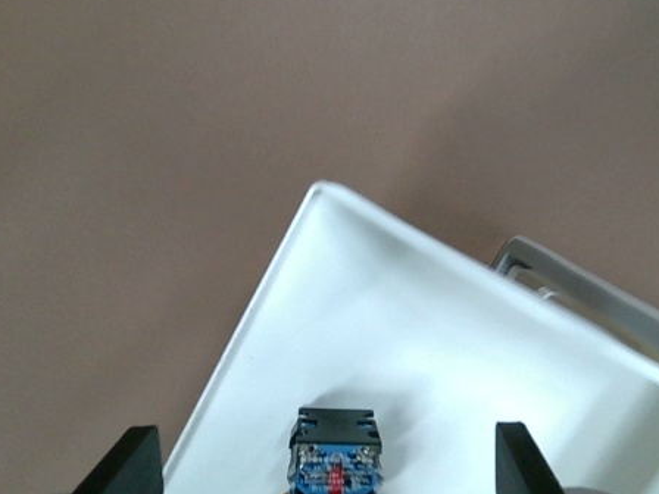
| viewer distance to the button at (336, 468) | 23 cm |
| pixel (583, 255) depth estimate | 39 cm |
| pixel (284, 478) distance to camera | 26 cm |
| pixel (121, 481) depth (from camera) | 13 cm |
